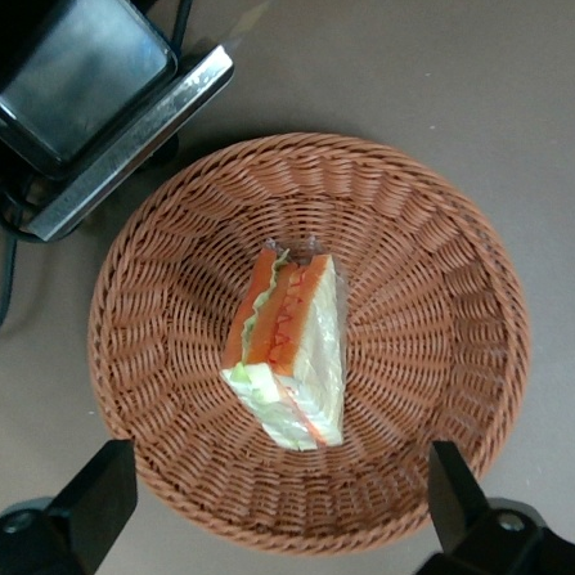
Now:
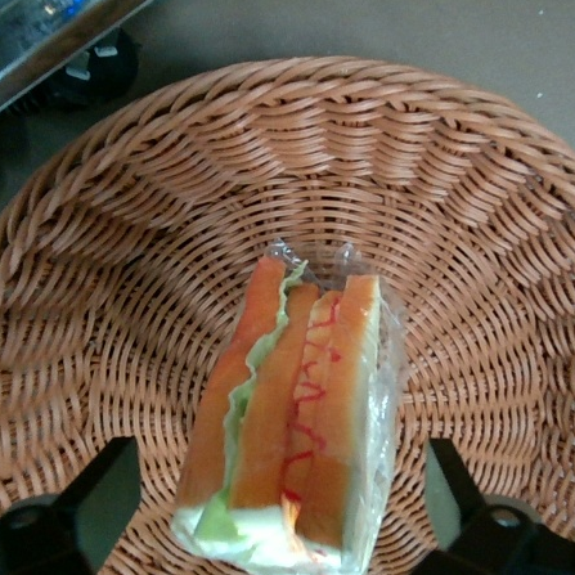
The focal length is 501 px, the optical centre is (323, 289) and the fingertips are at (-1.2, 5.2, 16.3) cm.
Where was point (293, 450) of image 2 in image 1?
[274, 342]
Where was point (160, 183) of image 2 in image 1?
[198, 211]
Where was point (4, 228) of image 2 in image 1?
[119, 246]
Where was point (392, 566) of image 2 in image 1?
[367, 437]
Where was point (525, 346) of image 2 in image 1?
[436, 291]
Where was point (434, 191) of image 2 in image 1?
[364, 198]
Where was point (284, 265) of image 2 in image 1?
[275, 253]
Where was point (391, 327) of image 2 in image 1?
[338, 284]
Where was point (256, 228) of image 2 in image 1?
[258, 231]
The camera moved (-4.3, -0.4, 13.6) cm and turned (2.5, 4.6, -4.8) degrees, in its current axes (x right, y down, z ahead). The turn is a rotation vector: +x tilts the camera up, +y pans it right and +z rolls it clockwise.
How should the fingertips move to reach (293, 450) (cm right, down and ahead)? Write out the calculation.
Match in image 1: (274, 342)
Lens distortion: small
Without the rotation = (274, 342) rotated by (-2.5, -4.6, 4.8) degrees = (227, 359)
Disparity in y = 359 - 450 = -91 px
Pixels from centre = 359 - 289 = 70 px
Depth = (focal length * move down - pixels from centre * move ahead) / disparity = (501 * (-0.4) - 70 * 13.6) / (-91) = (-200.4 - 952) / (-91) = -1152.4 / (-91) = 12.7 cm
Right of the camera = (x - centre x) * depth / focal length = (293 - 323) * 12.7 / 501 = -0.8 cm
Down from the camera = (y - centre y) * depth / focal length = (450 - 289) * 12.7 / 501 = 4.1 cm
Offset = (right, down, depth) - fingertips = (-0.8, 4.1, 12.7) - (-1.2, 5.2, 16.3) = (0.4, -1.1, -3.6) cm
Would closing now pinch that exact spot? maybe
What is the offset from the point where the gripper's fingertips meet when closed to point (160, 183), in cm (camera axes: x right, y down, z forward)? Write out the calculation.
Match in image 1: (198, 211)
Lens distortion: small
Without the rotation = (198, 211) rotated by (-2.5, -4.6, 4.8) degrees = (162, 220)
Disparity in y = 220 - 183 = 37 px
Pixels from centre = 220 - 289 = -69 px
Depth = (focal length * move down - pixels from centre * move ahead) / disparity = (501 * (-0.4) - (-69) * 13.6) / 37 = (-200.4 - (-938.4)) / 37 = 738 / 37 = 19.9 cm
Right of the camera = (x - centre x) * depth / focal length = (160 - 323) * 19.9 / 501 = -6.5 cm
Down from the camera = (y - centre y) * depth / focal length = (183 - 289) * 19.9 / 501 = -4.2 cm
Offset = (right, down, depth) - fingertips = (-6.5, -4.2, 19.9) - (-1.2, 5.2, 16.3) = (-5.3, -9.4, 3.6) cm
Would closing now pinch that exact spot? no
